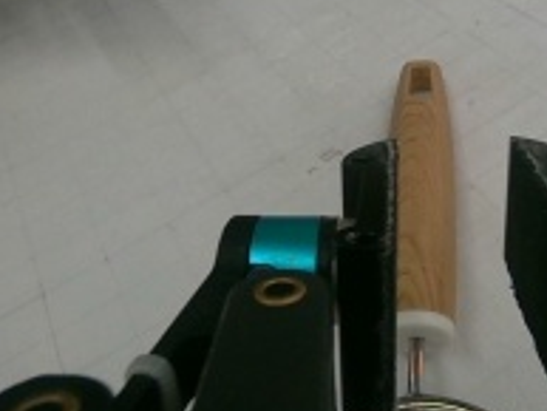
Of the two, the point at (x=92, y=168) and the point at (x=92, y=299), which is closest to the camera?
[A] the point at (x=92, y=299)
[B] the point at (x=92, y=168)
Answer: [A] the point at (x=92, y=299)
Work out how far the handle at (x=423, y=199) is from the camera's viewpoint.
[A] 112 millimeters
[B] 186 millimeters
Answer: [B] 186 millimeters
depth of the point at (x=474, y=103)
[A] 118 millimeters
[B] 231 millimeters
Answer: [B] 231 millimeters
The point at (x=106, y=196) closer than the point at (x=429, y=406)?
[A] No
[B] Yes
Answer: [A] No
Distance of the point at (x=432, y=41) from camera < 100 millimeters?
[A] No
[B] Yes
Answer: [A] No
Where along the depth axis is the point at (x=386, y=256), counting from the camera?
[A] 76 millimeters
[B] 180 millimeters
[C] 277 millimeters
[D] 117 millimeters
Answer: [A] 76 millimeters
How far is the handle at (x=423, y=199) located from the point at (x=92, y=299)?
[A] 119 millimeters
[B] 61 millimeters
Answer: [A] 119 millimeters
